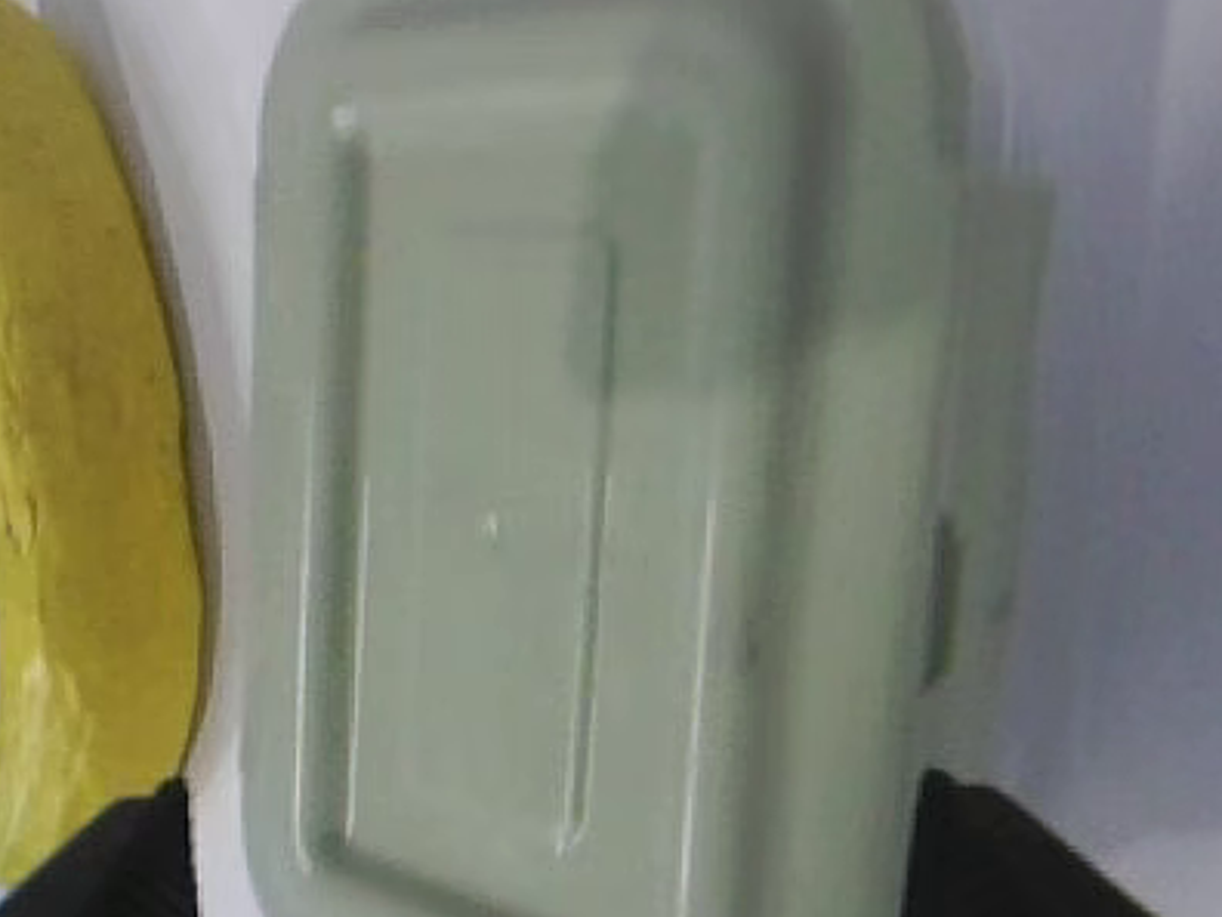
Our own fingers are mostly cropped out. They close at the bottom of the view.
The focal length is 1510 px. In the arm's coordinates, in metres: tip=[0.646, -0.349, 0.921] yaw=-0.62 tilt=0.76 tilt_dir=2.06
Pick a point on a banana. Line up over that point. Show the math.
Banana: pixel (60, 344)
Where the gripper would land: (851, 763)
Gap right in the image ≈ -0.186 m
Gap up in the image ≈ 0.049 m
Image right, in the arm's axes = (cos(yaw), sin(yaw)) = (cos(-0.62), sin(-0.62)) = (0.814, -0.581)
Image up, in the arm's axes = (-sin(yaw), cos(yaw)) = (0.581, 0.814)
Move = gap right × image right + gap up × image up = -0.186 × (0.814, -0.581) + 0.049 × (0.581, 0.814) = (-0.123, 0.148) m
Goal = tip + move = (0.646, -0.349) + (-0.123, 0.148) = (0.523, -0.201) m
Length of the move = √((-0.123)² + 0.148²) = 0.192 m
Lined up already (within 0.02 m)? 0.192 ≥ 0.02, so no
